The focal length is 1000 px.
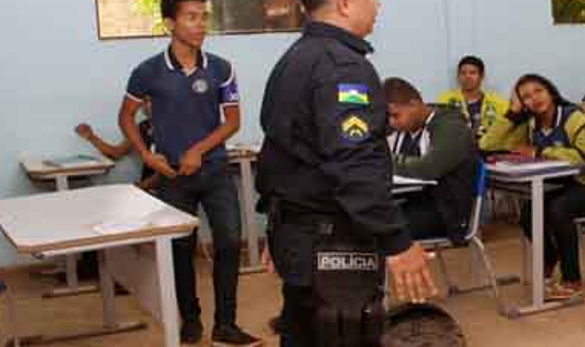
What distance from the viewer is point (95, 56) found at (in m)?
6.44

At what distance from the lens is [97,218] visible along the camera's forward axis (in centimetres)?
380

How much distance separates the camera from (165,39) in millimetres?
6570

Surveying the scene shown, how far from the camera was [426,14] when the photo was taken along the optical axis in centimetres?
703

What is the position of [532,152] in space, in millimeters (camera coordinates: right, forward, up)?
(1281, 5242, 113)

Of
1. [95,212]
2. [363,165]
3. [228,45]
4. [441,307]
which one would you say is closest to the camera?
[363,165]

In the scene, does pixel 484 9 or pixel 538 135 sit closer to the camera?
pixel 538 135

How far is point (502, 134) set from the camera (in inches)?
217

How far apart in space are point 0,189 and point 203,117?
89.4 inches

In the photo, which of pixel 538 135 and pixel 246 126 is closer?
pixel 538 135

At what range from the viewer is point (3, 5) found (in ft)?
20.5

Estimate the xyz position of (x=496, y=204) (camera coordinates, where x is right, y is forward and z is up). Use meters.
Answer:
(1.49, 7.18, -0.23)

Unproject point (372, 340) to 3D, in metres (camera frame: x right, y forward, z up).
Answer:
(0.20, 2.52, -0.42)

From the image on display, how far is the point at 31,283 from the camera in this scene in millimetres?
6039

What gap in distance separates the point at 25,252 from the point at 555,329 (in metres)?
2.37

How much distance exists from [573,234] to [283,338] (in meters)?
2.60

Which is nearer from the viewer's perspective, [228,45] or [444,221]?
[444,221]

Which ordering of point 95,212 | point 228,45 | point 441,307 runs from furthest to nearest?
point 228,45 > point 441,307 > point 95,212

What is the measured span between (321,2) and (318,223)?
0.57 m

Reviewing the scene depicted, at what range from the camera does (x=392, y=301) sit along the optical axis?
466 centimetres

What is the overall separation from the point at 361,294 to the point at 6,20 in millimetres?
4352

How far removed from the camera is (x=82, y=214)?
3.92 m

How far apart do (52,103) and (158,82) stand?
2.02 metres
